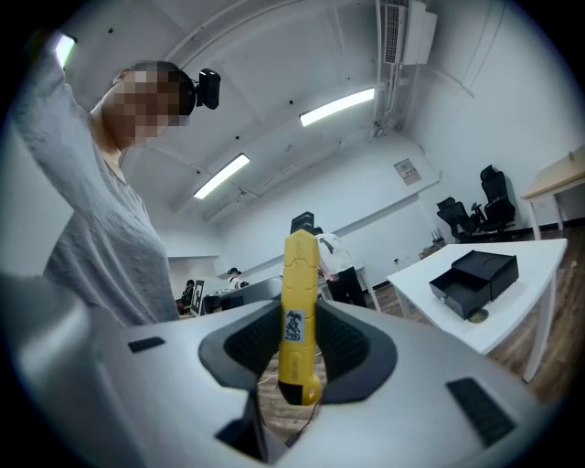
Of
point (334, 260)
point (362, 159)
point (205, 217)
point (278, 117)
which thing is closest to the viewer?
point (334, 260)

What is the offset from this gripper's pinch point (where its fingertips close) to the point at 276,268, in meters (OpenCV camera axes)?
(-0.476, 0.812, 2.996)

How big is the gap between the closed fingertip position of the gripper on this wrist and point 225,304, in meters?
0.127

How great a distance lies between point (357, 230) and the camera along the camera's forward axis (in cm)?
269.7

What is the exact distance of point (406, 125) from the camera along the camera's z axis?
85.70 inches

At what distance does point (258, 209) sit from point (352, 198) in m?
2.224

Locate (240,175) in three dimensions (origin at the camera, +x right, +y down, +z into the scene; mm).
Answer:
(-1204, -1200, 2682)

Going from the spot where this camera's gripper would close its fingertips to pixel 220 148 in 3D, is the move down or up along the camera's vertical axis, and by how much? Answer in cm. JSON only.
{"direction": "up", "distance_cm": 153.8}

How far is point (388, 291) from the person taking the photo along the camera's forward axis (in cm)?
210.5

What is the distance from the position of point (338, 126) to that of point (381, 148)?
112.8 centimetres

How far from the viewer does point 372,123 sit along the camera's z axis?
2038 mm

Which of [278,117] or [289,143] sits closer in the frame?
[278,117]

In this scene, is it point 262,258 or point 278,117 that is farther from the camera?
point 262,258

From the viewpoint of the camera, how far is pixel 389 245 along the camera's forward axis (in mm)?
2468

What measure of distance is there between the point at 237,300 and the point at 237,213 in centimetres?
375.5

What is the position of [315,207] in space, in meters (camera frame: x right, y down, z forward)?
(0.402, -0.504, 2.921)

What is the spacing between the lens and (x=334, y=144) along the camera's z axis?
2.518 meters

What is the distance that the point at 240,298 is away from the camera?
16.1 centimetres

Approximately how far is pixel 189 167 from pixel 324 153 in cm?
277.6

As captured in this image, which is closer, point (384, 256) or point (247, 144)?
point (247, 144)

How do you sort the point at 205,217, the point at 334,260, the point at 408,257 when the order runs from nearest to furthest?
the point at 334,260 < the point at 408,257 < the point at 205,217

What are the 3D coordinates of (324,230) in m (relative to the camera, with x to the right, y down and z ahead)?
(0.583, -0.008, 2.839)

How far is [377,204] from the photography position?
2.543 m

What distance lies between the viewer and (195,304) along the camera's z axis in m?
0.189

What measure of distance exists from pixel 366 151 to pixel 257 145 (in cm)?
236.5

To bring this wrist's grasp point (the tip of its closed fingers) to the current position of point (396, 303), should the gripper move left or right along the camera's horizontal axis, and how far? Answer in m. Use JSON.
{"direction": "right", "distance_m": 1.461}

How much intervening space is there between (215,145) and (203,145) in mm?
206
